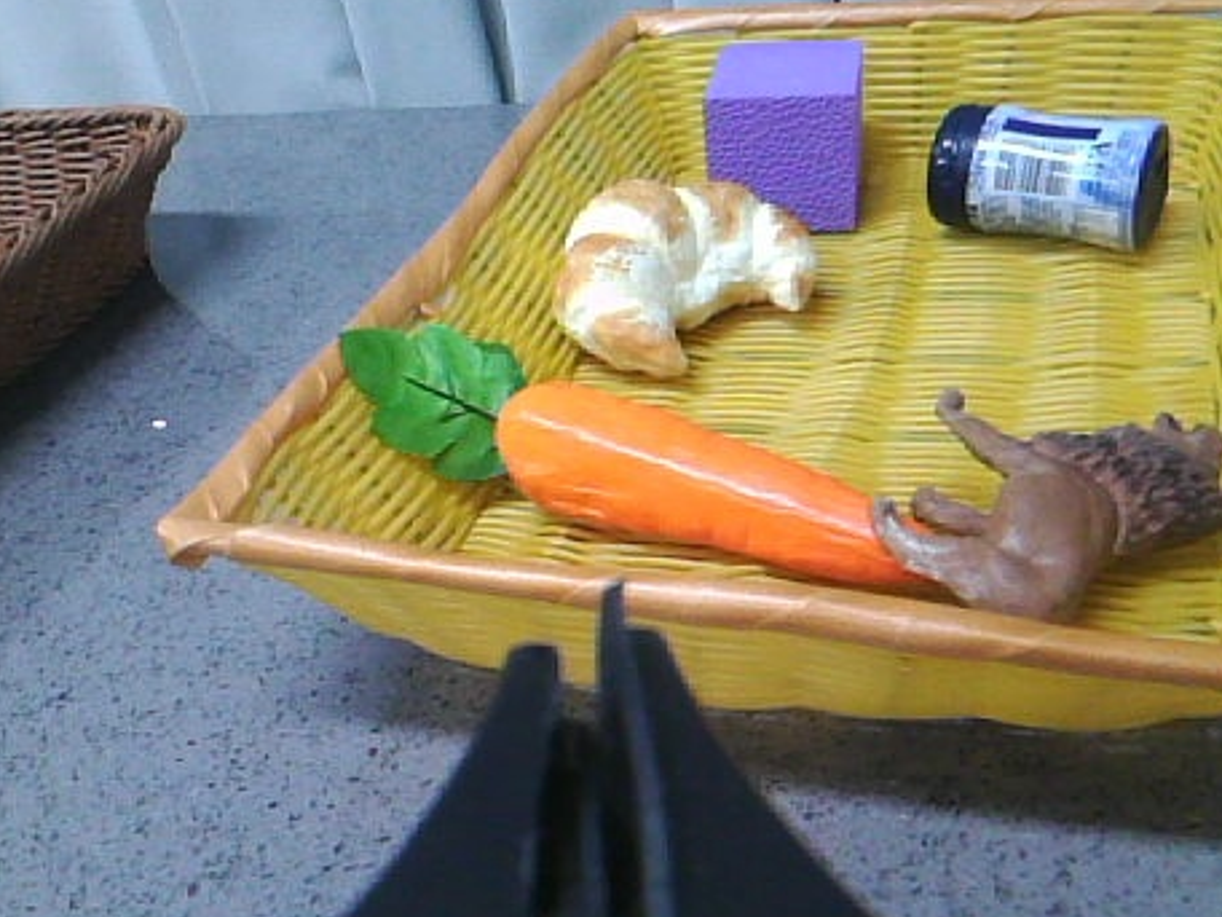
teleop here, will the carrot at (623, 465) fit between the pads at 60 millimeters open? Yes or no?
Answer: yes
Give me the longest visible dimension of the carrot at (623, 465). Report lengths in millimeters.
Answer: 115 millimeters
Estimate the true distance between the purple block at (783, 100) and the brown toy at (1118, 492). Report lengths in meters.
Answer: 0.227 meters
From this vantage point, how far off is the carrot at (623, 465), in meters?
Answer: 0.376 meters
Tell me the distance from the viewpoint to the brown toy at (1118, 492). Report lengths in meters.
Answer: 0.337 meters
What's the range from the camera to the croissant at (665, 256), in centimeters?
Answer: 47.2 centimeters
